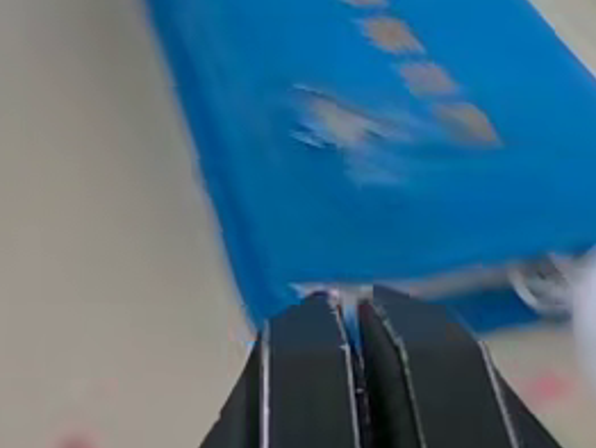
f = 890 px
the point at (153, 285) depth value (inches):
6
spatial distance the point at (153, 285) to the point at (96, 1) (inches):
4
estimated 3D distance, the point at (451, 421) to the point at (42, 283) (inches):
4
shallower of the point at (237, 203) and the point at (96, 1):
point at (237, 203)
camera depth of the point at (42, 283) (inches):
6
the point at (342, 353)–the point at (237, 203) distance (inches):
3
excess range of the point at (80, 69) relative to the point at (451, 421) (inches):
5
